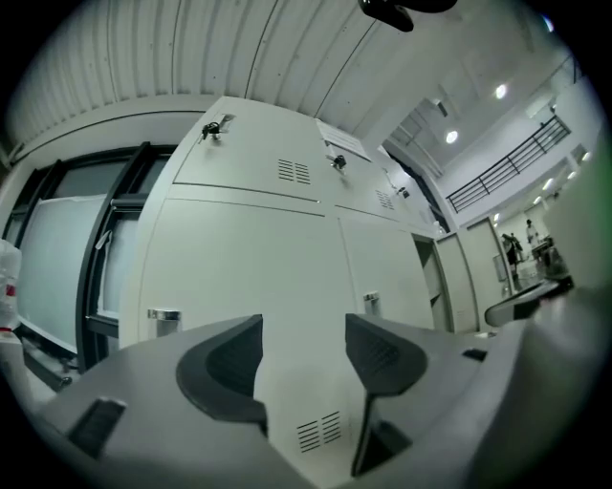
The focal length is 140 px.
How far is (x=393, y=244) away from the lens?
322 mm

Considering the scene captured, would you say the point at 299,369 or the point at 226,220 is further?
the point at 226,220

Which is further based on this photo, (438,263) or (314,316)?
(438,263)

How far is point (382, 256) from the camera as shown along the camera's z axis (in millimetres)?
285

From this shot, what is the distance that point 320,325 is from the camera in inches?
7.08

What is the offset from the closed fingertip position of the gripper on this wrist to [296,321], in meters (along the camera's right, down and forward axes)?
(-0.018, 0.044, 0.060)

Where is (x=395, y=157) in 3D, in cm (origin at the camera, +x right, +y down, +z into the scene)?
(281.0, -271.3, 363.2)

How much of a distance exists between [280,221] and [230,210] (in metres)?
0.075

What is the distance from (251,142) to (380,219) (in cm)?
35.0

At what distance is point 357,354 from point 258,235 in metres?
0.174

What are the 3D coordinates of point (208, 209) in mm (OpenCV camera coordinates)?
(-133, -49, 178)

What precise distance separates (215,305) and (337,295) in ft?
0.534

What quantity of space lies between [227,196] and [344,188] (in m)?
0.254

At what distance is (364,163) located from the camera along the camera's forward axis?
445 mm

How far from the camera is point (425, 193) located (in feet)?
11.835

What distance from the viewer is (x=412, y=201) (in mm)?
520

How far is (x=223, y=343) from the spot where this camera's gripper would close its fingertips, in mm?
74

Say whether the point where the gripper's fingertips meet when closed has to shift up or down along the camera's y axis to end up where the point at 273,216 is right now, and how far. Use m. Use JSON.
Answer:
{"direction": "up", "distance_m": 0.097}

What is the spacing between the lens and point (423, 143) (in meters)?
3.424

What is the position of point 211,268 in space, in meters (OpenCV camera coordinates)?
(-0.110, 0.029, 0.153)

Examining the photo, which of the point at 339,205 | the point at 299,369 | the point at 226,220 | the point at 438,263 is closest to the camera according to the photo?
the point at 299,369

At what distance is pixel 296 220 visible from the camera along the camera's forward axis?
231 mm

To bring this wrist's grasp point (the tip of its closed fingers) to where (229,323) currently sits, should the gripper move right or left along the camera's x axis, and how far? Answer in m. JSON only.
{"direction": "left", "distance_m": 0.050}

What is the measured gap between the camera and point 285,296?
17.7 cm

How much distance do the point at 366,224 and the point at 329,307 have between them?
0.199 metres

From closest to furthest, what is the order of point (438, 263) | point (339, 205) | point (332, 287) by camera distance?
point (332, 287) → point (339, 205) → point (438, 263)

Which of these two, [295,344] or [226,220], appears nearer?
[295,344]
